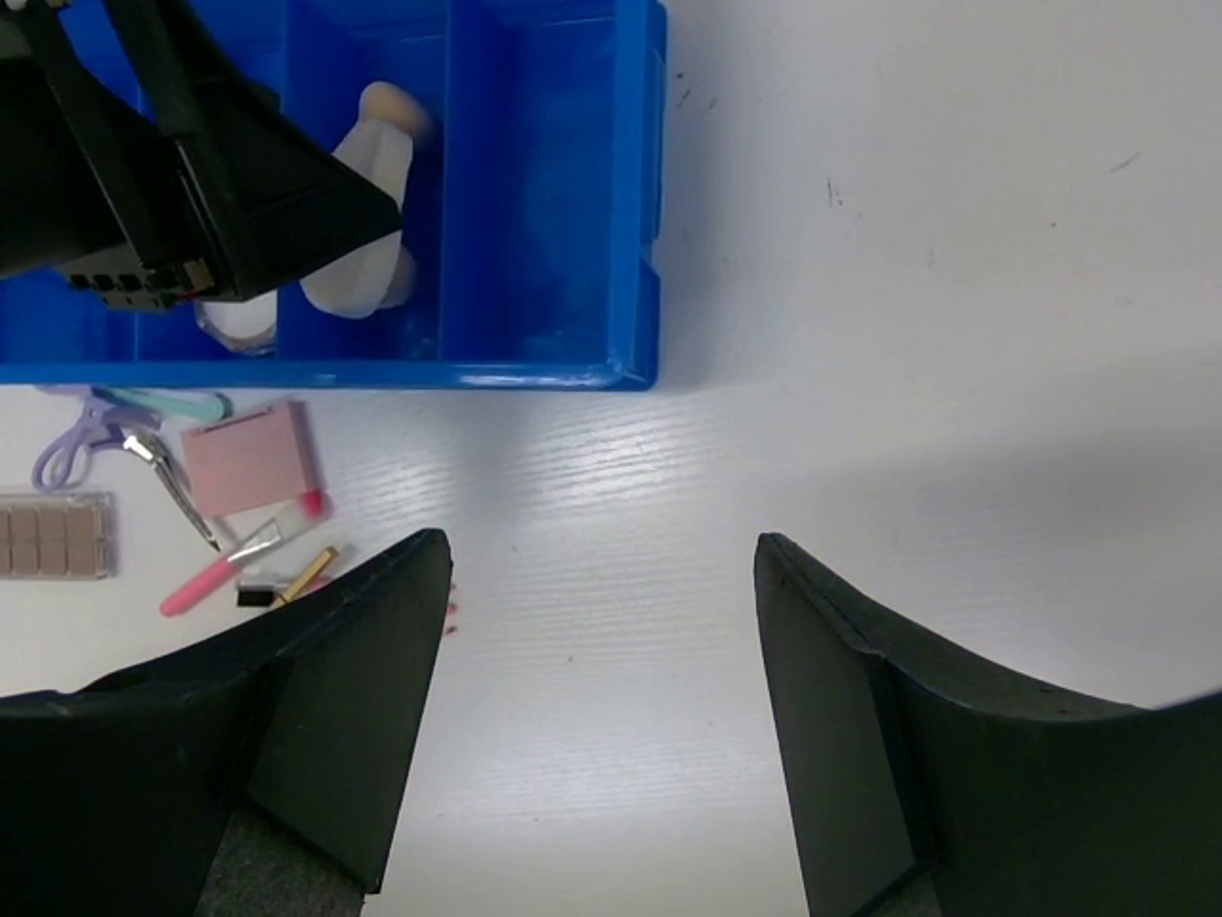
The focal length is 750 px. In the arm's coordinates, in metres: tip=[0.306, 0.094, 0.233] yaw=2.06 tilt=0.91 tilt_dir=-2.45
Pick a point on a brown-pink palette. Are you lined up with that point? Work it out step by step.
Brown-pink palette: pixel (54, 535)
Spot straight below the gripper: (736, 498)
Offset right in the image ≈ -0.404 m
Offset up in the image ≈ -0.026 m
Image right, in the arm's axes = (cos(yaw), sin(yaw)) = (cos(2.06), sin(2.06)) = (-0.470, 0.883)
Image up, in the arm's axes = (-sin(yaw), cos(yaw)) = (-0.883, -0.470)
Move = offset right × image right + offset up × image up = -0.404 × (-0.470, 0.883) + (-0.026) × (-0.883, -0.470) = (0.213, -0.345) m
New position = tip + move = (0.306, 0.094) + (0.213, -0.345) = (0.519, -0.251) m
Length of the move = √(0.213² + (-0.345)²) = 0.405 m
Lined up (within 0.02 m)? 0.405 ≥ 0.02, so no
